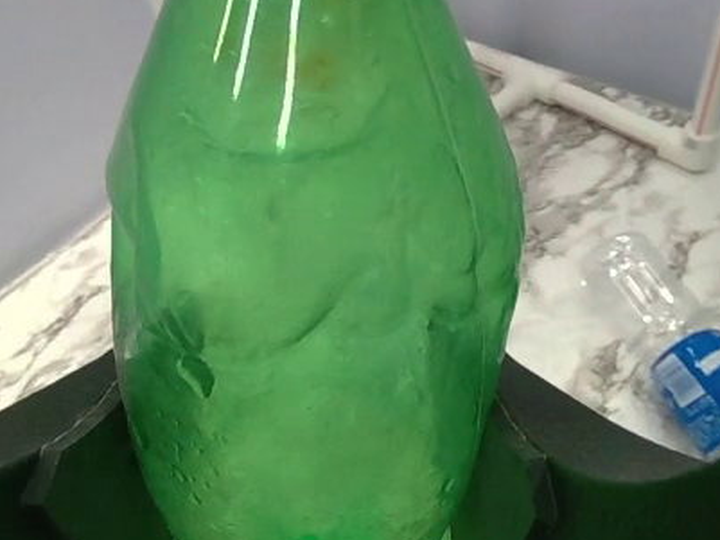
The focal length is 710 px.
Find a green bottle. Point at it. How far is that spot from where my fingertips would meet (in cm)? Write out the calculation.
Where the fingertips would meet: pixel (316, 318), depth ≈ 14.9 cm
Green bottle: pixel (306, 329), depth ≈ 7.6 cm
Forward = object depth − fingertip depth = 7.6 − 14.9 = -7.3 cm
Right of the fingertips ≈ 0.2 cm
Down from the fingertips ≈ -0.8 cm
Total distance = √(forward² + right² + down²) = √((-7.3)² + 0.2² + (-0.8)²) = 7.3 cm
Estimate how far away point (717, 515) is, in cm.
4.3
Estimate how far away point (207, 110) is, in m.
0.072
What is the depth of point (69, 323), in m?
0.664
